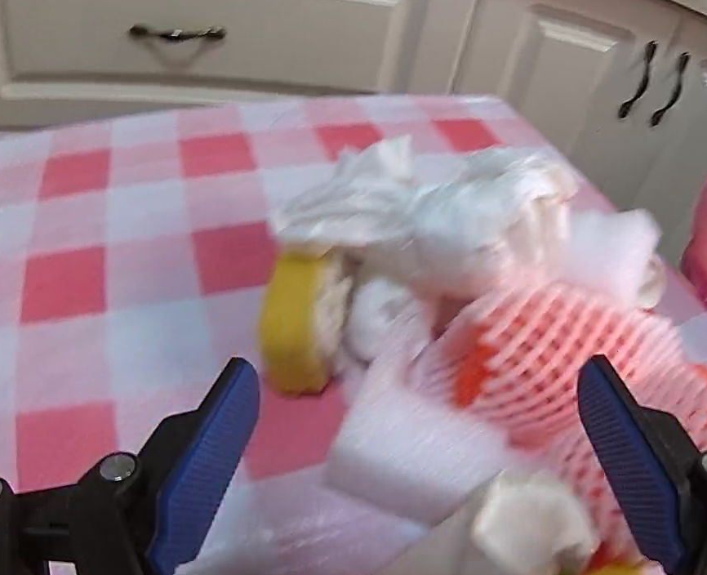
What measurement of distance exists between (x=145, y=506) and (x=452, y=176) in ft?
1.19

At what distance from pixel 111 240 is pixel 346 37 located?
41.1 cm

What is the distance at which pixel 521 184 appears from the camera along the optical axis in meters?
0.22

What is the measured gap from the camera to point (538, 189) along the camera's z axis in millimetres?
220

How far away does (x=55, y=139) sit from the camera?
1.180 ft

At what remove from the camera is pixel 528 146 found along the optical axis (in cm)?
44.9

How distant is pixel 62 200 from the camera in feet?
1.03

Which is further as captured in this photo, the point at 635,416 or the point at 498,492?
the point at 498,492

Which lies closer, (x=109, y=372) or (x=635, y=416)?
(x=635, y=416)

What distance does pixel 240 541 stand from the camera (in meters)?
0.19

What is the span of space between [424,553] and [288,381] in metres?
0.11

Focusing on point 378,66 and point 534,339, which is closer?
point 534,339

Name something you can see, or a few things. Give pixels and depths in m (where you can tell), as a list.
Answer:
- white foam block (412, 460): 0.185 m
- white cabinets (208, 25): 0.547 m
- yellow sponge (297, 327): 0.211 m
- pink-and-white foam fruit net (553, 353)

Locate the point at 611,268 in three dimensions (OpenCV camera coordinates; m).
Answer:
(0.131, -0.008, 0.234)

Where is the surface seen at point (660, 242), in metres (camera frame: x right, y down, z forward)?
(0.602, -0.079, 0.857)

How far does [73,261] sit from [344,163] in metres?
0.18

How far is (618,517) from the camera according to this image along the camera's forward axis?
15.3 centimetres

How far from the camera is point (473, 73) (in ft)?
1.98
